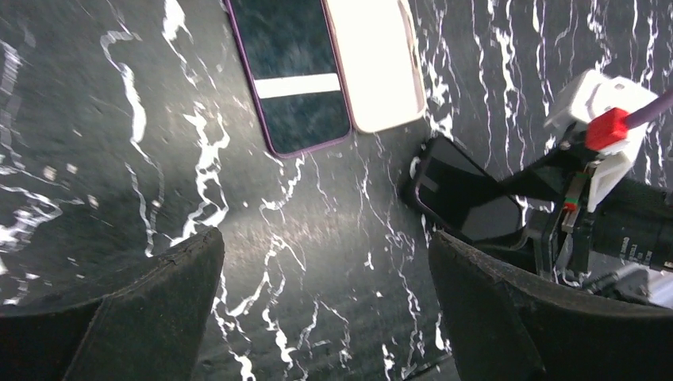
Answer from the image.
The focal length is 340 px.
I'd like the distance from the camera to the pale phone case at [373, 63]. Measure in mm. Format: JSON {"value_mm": 291}
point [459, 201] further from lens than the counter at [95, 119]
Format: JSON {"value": true}
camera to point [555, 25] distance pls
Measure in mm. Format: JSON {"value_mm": 388}
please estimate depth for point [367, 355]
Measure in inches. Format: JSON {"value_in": 12.7}
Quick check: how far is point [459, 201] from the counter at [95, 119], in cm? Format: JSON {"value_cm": 31.0}
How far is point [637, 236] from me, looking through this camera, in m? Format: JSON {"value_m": 0.225}
